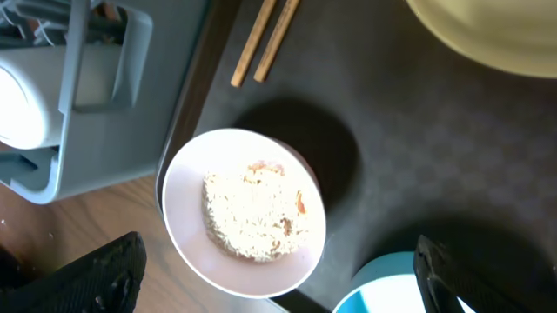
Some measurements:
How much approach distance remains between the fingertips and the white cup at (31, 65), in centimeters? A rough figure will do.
approx. 9 cm
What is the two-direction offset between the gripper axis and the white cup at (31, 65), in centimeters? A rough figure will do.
14 cm to the left, then 5 cm up
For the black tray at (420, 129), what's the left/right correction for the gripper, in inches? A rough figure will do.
4 in to the right
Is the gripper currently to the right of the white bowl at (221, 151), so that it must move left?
yes
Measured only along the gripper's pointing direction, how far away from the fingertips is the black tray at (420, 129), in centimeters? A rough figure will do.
approx. 10 cm
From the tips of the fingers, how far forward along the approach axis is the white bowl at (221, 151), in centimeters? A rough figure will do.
approx. 13 cm
